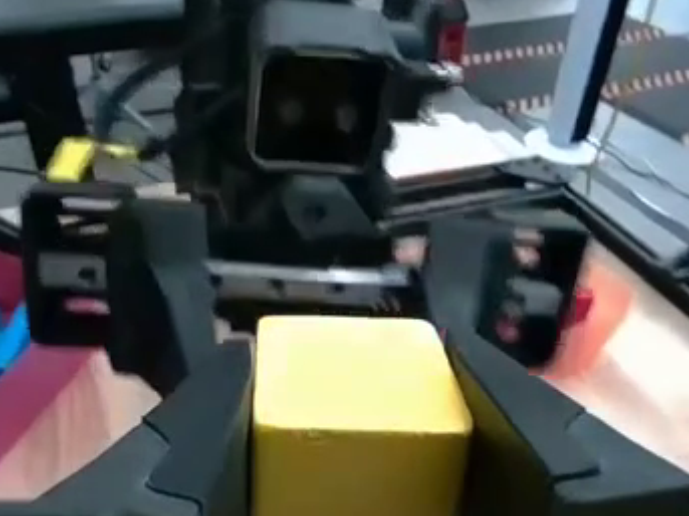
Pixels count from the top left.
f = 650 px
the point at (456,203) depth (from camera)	72.2 cm
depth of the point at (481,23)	407.4 cm
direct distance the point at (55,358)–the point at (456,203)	44.4 cm
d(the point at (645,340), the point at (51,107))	73.0 cm
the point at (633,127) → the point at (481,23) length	138.5 cm
